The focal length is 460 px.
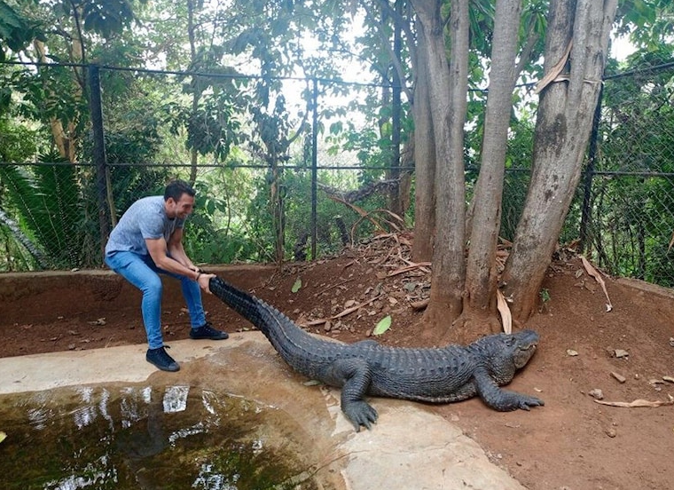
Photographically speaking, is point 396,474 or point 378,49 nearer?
point 396,474

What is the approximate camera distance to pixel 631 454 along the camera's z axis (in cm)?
232

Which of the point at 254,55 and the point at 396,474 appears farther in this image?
the point at 254,55

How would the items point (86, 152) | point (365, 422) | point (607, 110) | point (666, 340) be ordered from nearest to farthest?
point (365, 422)
point (666, 340)
point (607, 110)
point (86, 152)

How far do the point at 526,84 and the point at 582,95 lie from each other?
2.13 metres

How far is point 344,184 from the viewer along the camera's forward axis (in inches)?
248

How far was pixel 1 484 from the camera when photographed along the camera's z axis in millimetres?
2260

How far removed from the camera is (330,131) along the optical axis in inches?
221

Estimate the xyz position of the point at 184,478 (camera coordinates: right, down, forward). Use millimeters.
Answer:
(-772, 1178, 2321)

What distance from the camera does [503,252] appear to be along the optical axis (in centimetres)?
429

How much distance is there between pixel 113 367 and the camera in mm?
3375

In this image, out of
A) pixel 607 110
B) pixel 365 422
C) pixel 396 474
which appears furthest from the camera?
pixel 607 110

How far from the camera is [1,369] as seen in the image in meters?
3.33

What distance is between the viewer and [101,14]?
4.47 meters

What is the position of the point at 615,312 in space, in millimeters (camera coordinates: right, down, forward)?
(2092, 504, 3475)

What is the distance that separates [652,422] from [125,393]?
3244 mm

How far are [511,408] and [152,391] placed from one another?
92.5 inches

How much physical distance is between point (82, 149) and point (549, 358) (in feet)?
17.2

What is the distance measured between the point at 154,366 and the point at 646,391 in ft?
10.9

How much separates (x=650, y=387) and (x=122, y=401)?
11.2ft

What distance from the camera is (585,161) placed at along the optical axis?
4.41 m

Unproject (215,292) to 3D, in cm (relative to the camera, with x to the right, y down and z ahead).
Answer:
(-96, 37, 362)
